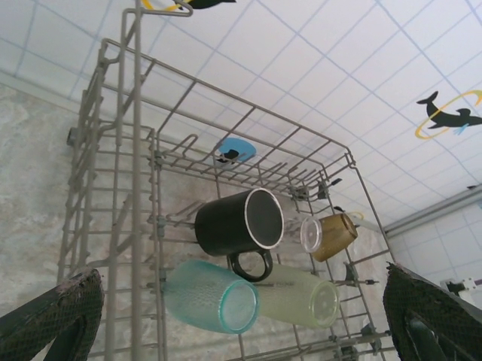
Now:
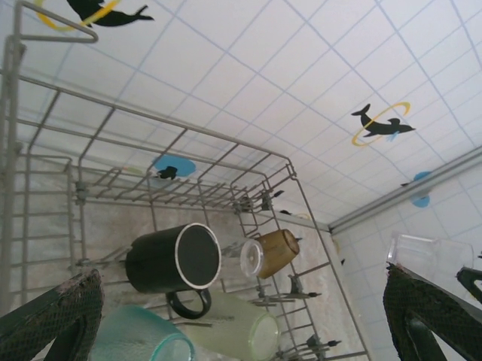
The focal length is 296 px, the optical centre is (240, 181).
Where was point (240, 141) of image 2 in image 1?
[302, 125]
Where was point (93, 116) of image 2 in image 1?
[172, 95]
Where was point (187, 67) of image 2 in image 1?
[260, 48]
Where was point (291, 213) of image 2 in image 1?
[344, 210]
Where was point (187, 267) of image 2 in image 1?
[254, 225]
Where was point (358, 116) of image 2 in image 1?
[424, 105]
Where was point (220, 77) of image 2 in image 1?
[289, 59]
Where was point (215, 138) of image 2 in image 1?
[277, 122]
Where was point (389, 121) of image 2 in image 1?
[458, 112]
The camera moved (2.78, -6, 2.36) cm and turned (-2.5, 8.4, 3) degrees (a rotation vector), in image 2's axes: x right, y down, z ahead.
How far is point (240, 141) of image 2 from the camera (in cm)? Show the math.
Match in image 1: (302, 125)
Lens distortion: small
Corrected for the turn = (302, 125) rotated by (2.5, -8.4, -3) degrees = (255, 111)
Parallax in y = 111 - 141 = -30 px
Pixels from centre = 111 - 181 = -70 px
Depth = (focal length * move down - pixels from centre * move ahead) / parallax = (296 * (-6) - (-70) * 2.36) / (-30) = (-1776 - (-165.2)) / (-30) = -1610.8 / (-30) = 53.7 cm
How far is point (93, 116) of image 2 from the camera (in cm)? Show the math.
Match in image 1: (172, 95)
Lens distortion: small
Corrected for the turn = (172, 95) rotated by (2.5, -8.4, -3) degrees = (118, 81)
Parallax in y = 81 - 116 = -35 px
Pixels from centre = 81 - 181 = -100 px
Depth = (focal length * move down - pixels from centre * move ahead) / parallax = (296 * (-6) - (-100) * 2.36) / (-35) = (-1776 - (-236)) / (-35) = -1540 / (-35) = 44.0 cm
